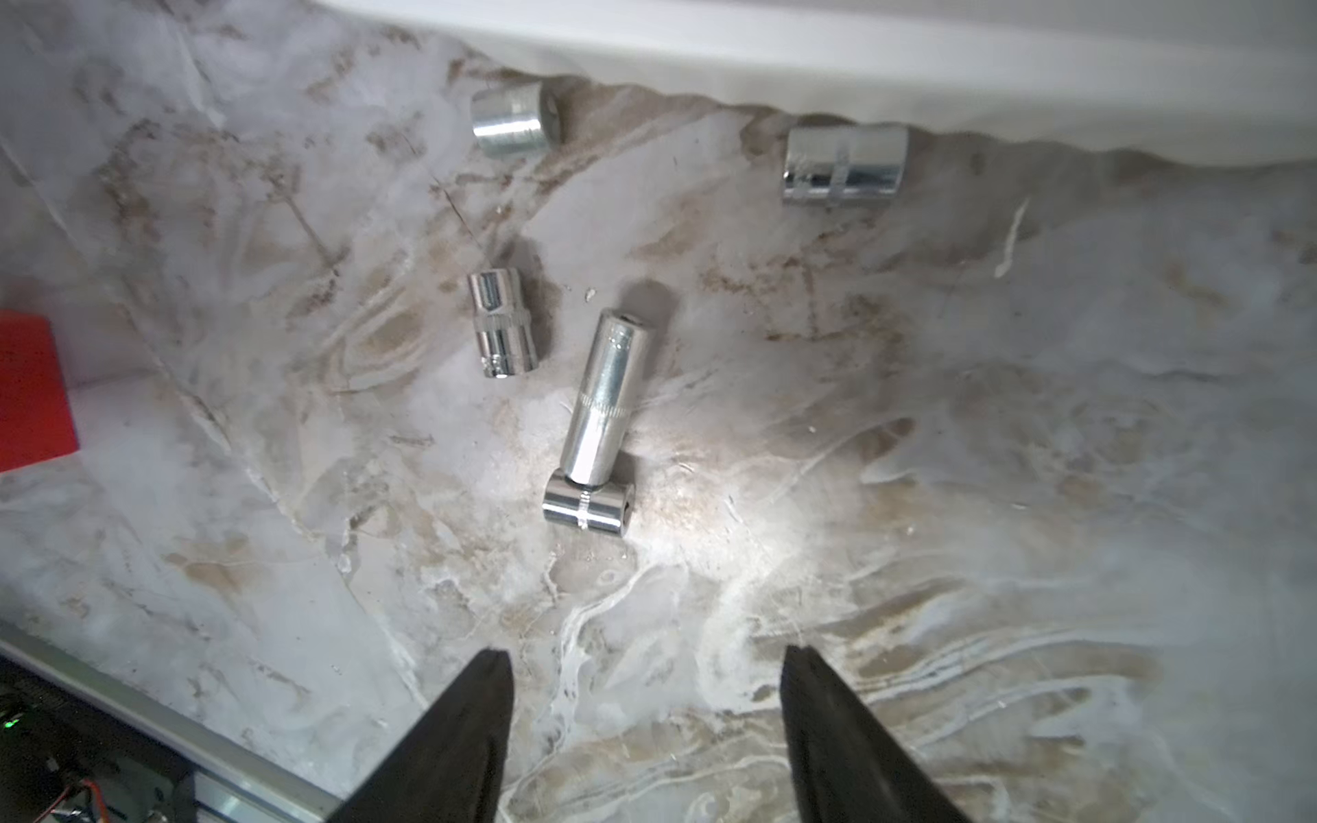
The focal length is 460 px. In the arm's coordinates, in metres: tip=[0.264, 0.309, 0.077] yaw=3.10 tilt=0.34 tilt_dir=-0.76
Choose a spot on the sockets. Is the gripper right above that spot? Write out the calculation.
Sockets: at (501, 331)
Going straight down, the gripper lands at: (699, 528)
Error right in the image ≈ -0.057 m
Error up in the image ≈ 0.060 m
Image right, in the arm's axes = (cos(yaw), sin(yaw)) = (cos(3.10), sin(3.10)) = (-0.999, 0.042)
Image up, in the arm's axes = (-sin(yaw), cos(yaw)) = (-0.042, -0.999)
Move = error right * image right + error up * image up = -0.057 * (-0.999, 0.042) + 0.060 * (-0.042, -0.999) = (0.054, -0.062) m
Goal = tip + move = (0.264, 0.309) + (0.054, -0.062) = (0.318, 0.247) m
Distance to move = sqrt(0.054^2 + (-0.062)^2) = 0.082 m
Lined up (within 0.02 m)? 0.082 >= 0.02, so no
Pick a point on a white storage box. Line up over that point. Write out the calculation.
White storage box: at (784, 28)
Going straight down, the gripper lands at: (699, 528)
Error right in the image ≈ 0.019 m
Error up in the image ≈ 0.102 m
Image right, in the arm's axes = (cos(yaw), sin(yaw)) = (cos(3.10), sin(3.10)) = (-0.999, 0.042)
Image up, in the arm's axes = (-sin(yaw), cos(yaw)) = (-0.042, -0.999)
Move = error right * image right + error up * image up = 0.019 * (-0.999, 0.042) + 0.102 * (-0.042, -0.999) = (-0.023, -0.101) m
Goal = tip + move = (0.264, 0.309) + (-0.023, -0.101) = (0.241, 0.208) m
Distance to move = sqrt((-0.023)^2 + (-0.101)^2) = 0.104 m
Lined up already (within 0.02 m)? 0.104 >= 0.02, so no
